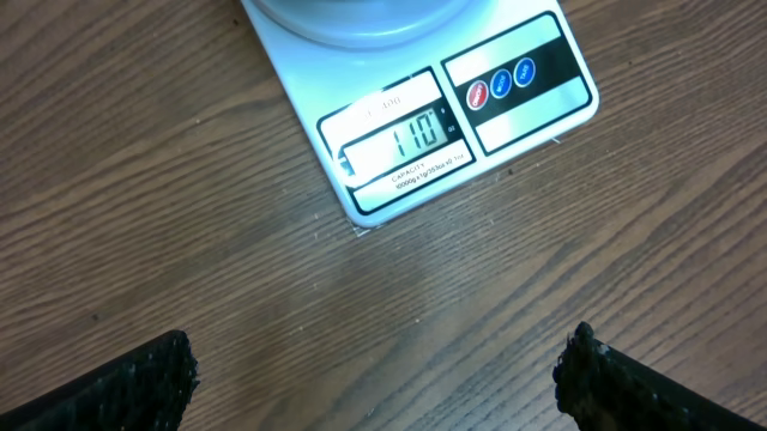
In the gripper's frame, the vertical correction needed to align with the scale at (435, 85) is 4.4 cm up.
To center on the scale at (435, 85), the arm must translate right.
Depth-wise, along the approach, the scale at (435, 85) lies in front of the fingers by 14.3 cm.
